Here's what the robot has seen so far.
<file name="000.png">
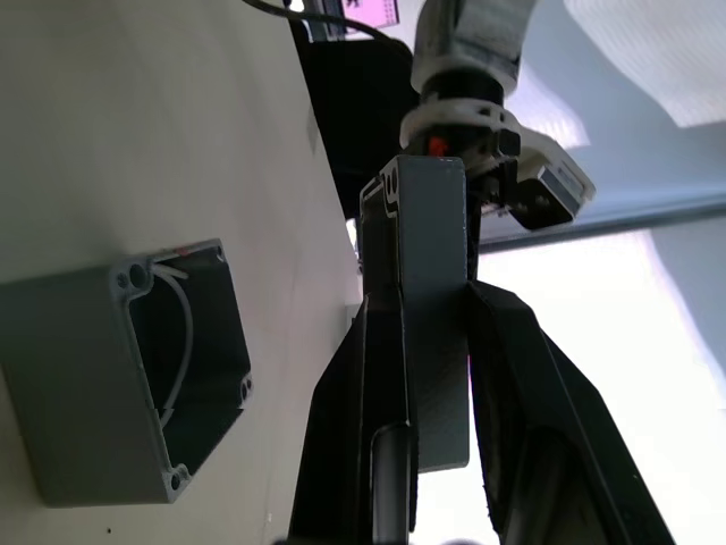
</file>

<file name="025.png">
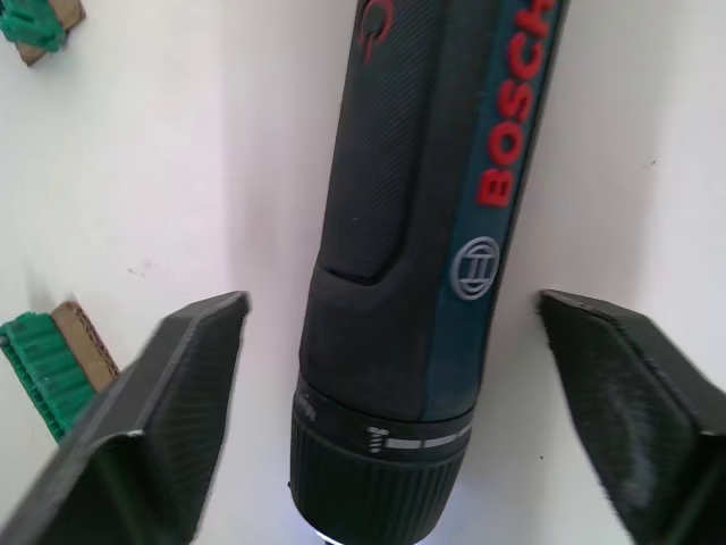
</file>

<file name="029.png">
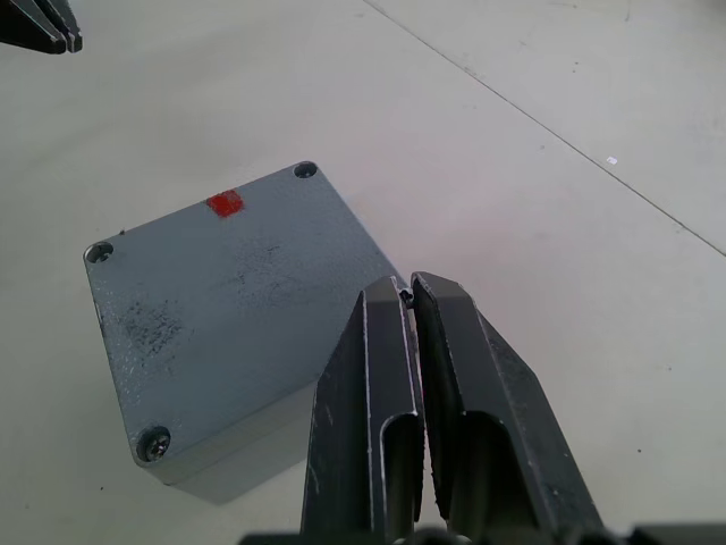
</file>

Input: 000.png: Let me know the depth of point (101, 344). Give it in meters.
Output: Around 0.127 meters
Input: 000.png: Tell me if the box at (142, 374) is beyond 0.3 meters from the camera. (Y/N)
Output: N
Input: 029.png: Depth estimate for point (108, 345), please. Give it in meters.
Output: Around 0.113 meters
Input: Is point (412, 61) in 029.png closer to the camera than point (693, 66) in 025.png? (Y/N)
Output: N
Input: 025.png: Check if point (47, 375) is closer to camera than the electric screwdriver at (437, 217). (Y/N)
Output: N
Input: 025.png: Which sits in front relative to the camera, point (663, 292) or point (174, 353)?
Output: Point (174, 353)
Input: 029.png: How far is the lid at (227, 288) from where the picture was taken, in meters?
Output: Around 0.122 meters
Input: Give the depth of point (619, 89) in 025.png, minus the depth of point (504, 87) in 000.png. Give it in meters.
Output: -0.168 meters
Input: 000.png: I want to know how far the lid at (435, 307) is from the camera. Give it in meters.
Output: Around 0.099 meters
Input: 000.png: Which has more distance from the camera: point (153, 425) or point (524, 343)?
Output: Point (153, 425)
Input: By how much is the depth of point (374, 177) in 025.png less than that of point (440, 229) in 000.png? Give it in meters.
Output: 0.025 meters
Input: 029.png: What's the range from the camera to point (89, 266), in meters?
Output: Around 0.128 meters
